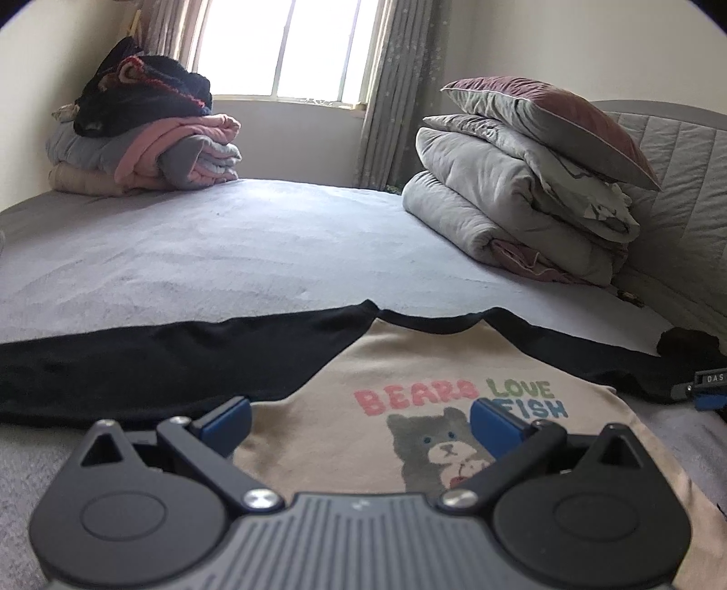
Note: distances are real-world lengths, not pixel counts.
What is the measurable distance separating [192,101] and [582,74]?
1.516 metres

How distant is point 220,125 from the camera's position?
1010 mm

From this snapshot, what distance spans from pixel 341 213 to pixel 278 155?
1.574 meters

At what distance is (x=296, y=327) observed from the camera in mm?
329

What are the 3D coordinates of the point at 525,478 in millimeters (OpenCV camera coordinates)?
(40, 39, 69)

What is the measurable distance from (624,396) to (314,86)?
2.576 meters

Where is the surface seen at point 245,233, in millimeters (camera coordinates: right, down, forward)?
(-214, -160, 598)

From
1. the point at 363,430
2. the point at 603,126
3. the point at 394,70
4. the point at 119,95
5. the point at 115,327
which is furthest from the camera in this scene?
the point at 394,70

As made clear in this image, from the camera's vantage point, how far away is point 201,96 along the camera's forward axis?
92.2 cm

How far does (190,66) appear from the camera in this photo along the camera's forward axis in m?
1.694

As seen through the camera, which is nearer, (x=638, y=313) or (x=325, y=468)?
(x=325, y=468)

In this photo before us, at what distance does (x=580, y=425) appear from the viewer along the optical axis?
25.4cm

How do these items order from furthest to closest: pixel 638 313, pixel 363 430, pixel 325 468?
pixel 638 313, pixel 363 430, pixel 325 468

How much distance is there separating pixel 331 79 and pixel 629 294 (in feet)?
7.726

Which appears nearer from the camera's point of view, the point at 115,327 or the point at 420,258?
the point at 115,327

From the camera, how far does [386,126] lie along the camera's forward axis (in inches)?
78.43

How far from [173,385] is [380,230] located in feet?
2.066

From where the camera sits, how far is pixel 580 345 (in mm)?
393

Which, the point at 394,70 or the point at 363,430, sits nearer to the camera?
the point at 363,430

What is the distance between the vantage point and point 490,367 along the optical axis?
322 millimetres

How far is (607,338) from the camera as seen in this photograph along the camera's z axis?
0.446m

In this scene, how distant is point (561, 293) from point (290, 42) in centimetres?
247.5

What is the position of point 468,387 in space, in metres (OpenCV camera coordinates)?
(0.097, 0.061, 0.289)
